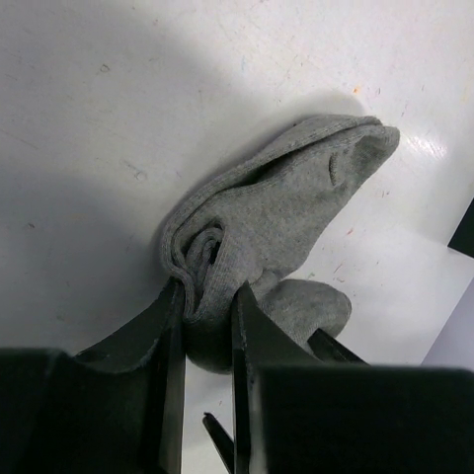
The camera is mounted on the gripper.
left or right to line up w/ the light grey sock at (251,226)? Right
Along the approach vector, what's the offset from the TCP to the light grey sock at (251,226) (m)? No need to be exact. 0.02 metres
